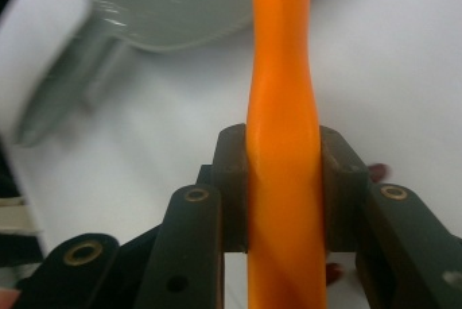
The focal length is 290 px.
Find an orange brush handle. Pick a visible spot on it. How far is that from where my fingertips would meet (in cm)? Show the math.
Where the fingertips would meet: pixel (278, 169), depth ≈ 11.2 cm
Orange brush handle: pixel (286, 253), depth ≈ 7.6 cm
Ahead = object depth - fingertip depth = 7.6 - 11.2 = -3.6 cm
Right of the fingertips ≈ -0.1 cm
Down from the fingertips ≈ 2.0 cm
Straight-line distance = √(ahead² + right² + down²) = √((-3.6)² + (-0.1)² + 2.0²) = 4.1 cm
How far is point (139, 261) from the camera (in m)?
0.07
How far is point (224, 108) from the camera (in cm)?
17.1
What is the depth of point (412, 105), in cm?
13.0
